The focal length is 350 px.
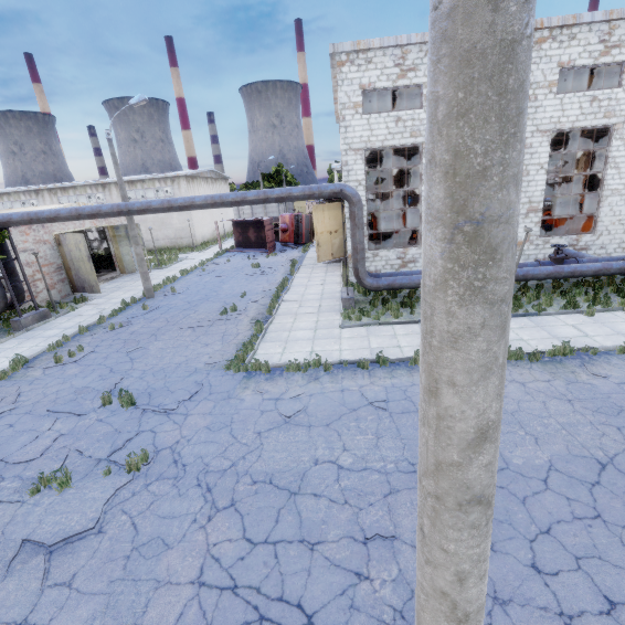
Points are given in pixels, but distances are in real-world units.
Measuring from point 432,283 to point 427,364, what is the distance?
400 millimetres

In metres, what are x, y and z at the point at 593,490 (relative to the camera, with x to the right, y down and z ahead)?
(4.77, 3.03, 5.81)

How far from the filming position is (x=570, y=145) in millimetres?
31854

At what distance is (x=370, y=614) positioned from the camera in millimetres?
4472

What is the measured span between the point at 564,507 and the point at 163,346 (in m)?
13.0

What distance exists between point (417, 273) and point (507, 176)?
612 inches

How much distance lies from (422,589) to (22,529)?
7.39 metres

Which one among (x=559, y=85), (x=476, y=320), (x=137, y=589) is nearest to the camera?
(x=476, y=320)

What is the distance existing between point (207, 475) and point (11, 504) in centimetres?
371

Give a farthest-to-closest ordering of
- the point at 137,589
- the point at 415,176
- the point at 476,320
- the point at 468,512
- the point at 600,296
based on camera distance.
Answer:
the point at 415,176 > the point at 600,296 > the point at 137,589 > the point at 468,512 > the point at 476,320

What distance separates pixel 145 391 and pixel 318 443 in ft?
19.4

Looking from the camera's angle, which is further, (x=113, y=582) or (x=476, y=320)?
(x=113, y=582)

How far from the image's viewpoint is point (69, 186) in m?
40.3

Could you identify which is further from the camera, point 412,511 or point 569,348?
point 569,348

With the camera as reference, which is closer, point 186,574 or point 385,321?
point 186,574

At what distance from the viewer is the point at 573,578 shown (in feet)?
15.1

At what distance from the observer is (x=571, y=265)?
14.6 m

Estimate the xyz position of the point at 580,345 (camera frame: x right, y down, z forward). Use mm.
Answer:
(8292, 1012, 10667)

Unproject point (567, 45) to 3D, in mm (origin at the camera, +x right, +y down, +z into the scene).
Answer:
(11438, -11949, 15667)

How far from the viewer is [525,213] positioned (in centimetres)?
1807

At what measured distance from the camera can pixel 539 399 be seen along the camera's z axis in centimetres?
833

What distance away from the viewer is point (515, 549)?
5040 millimetres

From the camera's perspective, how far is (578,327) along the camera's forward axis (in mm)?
11806
